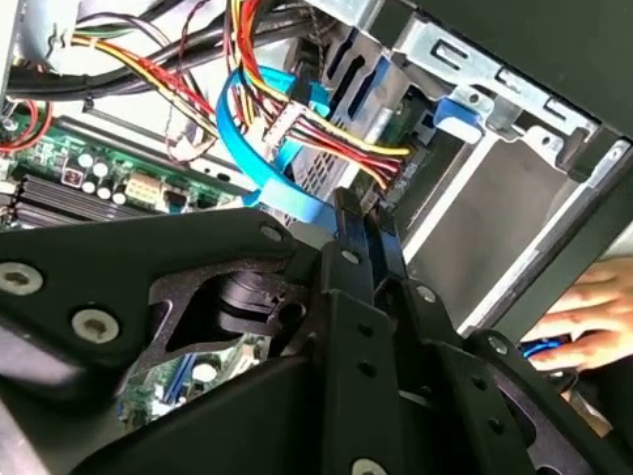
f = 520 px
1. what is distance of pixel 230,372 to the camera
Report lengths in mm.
425 mm.
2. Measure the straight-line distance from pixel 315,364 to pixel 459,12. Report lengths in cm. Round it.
11 cm.
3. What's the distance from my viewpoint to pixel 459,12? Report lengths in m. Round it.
0.15 m.
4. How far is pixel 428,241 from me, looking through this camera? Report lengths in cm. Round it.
32 cm.
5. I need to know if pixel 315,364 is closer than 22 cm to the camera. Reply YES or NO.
YES.
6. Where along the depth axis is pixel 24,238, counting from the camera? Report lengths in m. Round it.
0.08 m.
